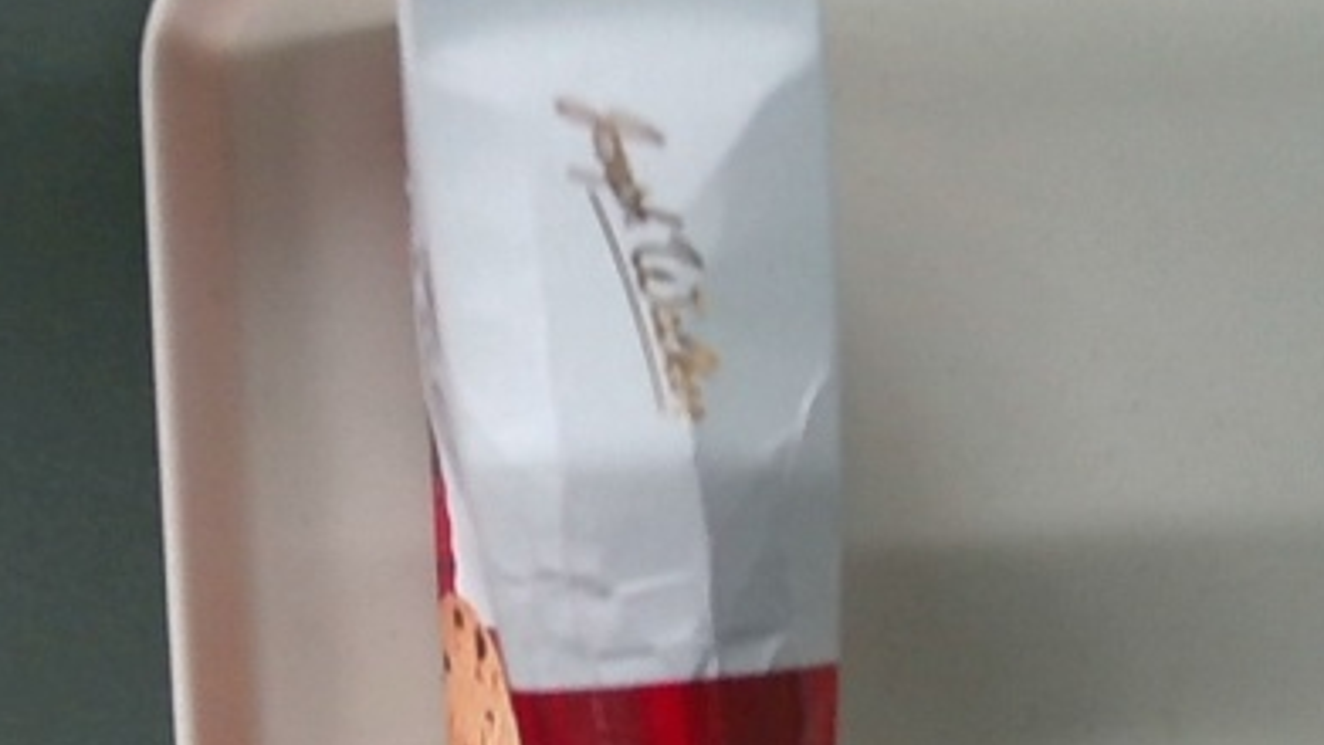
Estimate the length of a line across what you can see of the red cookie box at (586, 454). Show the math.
Real size ~ 3.3 cm
Endpoints: (437, 462), (836, 441)
Size in pixels = sqrt((836 - 437)**2 + (462 - 441)**2) = 400 px
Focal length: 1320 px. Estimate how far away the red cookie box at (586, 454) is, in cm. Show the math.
Depth = focal length * real size / size in pixels = 1320 * 3.3 / 400 = 10.9 cm
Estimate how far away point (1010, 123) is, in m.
0.20
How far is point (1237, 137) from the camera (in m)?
0.20
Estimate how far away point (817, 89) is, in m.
0.11
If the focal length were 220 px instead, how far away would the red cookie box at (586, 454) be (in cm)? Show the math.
Depth = focal length * real size / size in pixels = 220 * 3.3 / 400 = 1.8 cm
